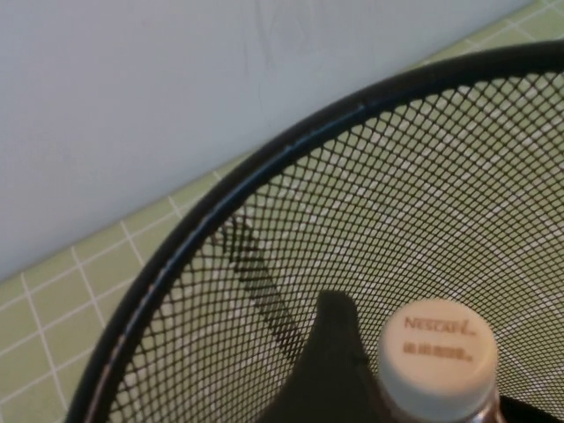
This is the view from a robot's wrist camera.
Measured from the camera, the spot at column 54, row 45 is 0.355 m away.
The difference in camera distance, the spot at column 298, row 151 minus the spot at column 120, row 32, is -0.227 m.
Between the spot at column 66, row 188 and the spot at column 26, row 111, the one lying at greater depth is the spot at column 66, row 188.
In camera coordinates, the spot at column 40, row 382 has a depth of 0.423 m.
